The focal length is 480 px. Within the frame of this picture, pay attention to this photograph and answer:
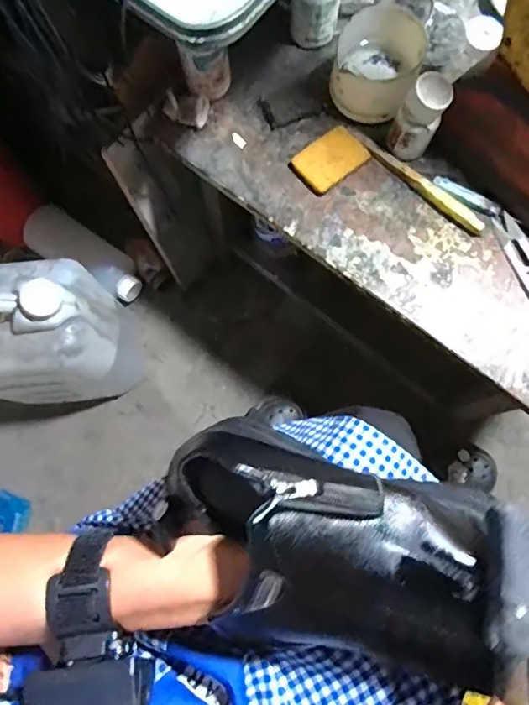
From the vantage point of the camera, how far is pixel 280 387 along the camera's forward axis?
85.8cm

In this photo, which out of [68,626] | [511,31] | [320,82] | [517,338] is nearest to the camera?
[68,626]

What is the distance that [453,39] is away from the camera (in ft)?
1.728

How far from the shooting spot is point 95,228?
893 mm

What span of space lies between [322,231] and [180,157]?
175mm

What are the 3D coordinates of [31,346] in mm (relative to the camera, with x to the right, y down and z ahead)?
(-285, -8, 584)

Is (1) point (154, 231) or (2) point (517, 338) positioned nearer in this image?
(2) point (517, 338)

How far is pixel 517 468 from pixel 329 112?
669mm

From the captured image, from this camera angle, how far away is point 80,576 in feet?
0.917

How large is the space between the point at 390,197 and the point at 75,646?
47.3 cm

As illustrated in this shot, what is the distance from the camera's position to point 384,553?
0.269 meters

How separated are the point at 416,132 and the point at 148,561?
447mm

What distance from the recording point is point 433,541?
0.885 ft

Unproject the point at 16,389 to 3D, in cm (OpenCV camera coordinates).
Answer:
(-34.5, 5.1, 66.2)

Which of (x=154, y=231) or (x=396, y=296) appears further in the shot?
(x=154, y=231)

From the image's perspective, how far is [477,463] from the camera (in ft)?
2.454

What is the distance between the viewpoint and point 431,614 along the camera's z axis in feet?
0.887

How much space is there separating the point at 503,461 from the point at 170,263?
668 millimetres

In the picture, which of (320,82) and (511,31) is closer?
(511,31)

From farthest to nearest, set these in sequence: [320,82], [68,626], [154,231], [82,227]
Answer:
[82,227], [154,231], [320,82], [68,626]

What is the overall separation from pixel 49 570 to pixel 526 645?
0.864 feet

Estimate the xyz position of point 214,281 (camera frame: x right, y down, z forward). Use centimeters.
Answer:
(-9.0, -12.8, 85.8)

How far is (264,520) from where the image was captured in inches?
9.97
